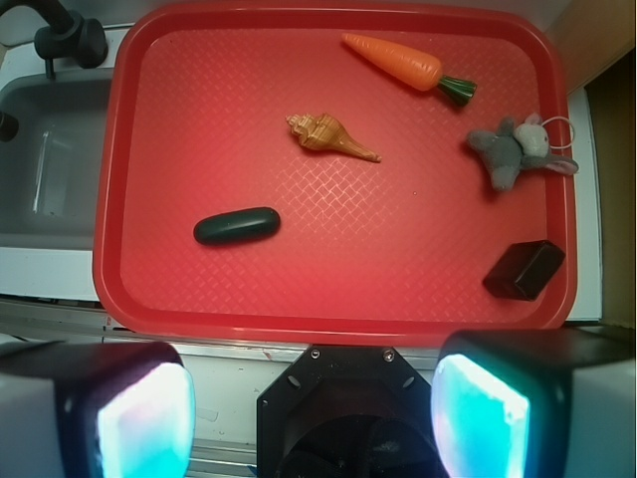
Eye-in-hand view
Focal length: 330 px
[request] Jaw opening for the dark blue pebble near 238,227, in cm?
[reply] About 2.5 cm.
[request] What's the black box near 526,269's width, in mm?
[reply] Approximately 56 mm.
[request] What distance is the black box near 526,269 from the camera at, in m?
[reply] I'd estimate 0.234 m.
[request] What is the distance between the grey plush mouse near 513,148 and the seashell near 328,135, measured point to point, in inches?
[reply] Somewhere around 6.0 in.
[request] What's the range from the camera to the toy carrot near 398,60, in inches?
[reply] Maybe 11.0 in.
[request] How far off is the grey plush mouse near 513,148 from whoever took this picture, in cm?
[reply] It's roughly 26.1 cm from the lens.
